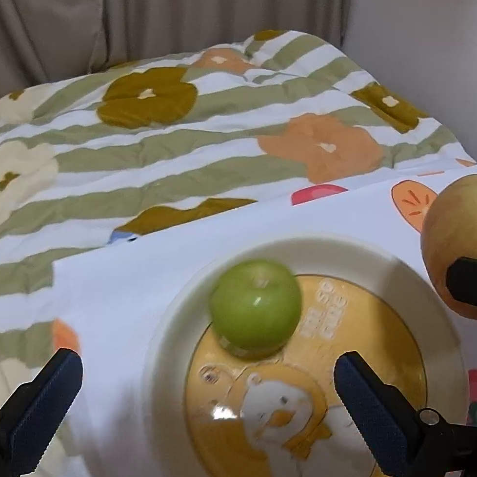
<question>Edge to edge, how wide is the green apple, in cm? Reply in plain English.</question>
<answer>Somewhere near 5 centimetres.</answer>
